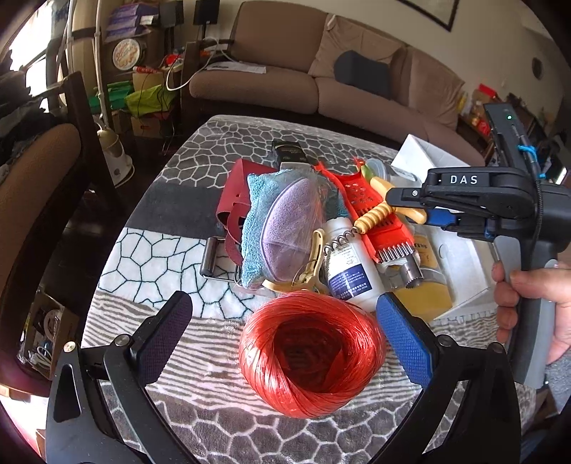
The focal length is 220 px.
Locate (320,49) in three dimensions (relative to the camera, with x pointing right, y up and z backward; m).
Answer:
(0.220, 1.096, -0.990)

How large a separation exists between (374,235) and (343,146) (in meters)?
0.343

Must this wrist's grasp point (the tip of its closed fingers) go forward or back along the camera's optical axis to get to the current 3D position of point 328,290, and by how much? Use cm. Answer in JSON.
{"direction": "forward", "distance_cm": 5.9}

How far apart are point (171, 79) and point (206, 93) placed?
0.254m

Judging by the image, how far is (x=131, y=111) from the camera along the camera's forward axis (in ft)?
2.833

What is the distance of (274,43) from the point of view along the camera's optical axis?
998 mm

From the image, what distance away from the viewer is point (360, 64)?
0.957 meters

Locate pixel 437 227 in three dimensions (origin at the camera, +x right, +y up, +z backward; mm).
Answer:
(214, 4, -253)

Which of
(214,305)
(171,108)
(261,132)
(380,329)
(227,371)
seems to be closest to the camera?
(380,329)

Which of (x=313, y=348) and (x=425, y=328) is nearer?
(x=425, y=328)

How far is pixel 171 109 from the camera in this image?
0.930 meters

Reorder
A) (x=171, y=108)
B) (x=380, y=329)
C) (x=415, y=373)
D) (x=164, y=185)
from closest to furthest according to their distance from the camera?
(x=415, y=373) → (x=380, y=329) → (x=164, y=185) → (x=171, y=108)

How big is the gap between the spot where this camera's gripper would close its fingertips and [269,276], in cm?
3.5

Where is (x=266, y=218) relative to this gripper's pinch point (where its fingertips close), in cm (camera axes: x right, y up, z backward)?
(-1.3, 4.4, -3.7)

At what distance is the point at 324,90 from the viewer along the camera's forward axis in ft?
2.897

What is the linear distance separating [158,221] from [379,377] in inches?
12.44

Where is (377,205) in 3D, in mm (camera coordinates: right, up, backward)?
(92, 24, -202)

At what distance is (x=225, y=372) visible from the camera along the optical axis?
0.162 meters

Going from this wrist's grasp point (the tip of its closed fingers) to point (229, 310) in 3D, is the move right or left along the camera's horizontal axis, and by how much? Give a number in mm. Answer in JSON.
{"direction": "left", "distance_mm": 53}

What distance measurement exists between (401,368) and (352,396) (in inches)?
5.29

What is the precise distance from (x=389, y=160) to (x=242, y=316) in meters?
0.487

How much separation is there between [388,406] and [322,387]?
0.123 meters

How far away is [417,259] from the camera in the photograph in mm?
188

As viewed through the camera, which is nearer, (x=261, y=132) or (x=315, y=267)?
(x=315, y=267)

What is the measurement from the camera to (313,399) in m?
0.096

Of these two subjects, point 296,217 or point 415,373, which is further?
point 296,217

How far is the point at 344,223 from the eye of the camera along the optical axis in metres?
0.199
